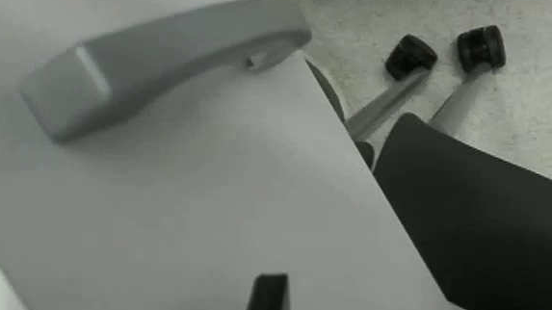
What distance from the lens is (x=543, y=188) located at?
40.7cm

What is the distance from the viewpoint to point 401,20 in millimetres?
869

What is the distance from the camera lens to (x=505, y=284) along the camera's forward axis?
0.41 metres

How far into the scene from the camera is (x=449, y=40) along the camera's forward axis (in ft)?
2.79

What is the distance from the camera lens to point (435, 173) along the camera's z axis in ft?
1.46

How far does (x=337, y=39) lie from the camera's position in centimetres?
90.7

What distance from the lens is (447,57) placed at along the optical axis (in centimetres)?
85.8

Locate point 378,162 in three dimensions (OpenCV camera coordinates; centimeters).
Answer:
(7.1, 0.5, 48.6)

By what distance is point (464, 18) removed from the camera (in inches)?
33.00

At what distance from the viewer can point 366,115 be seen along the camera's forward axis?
58.3 cm
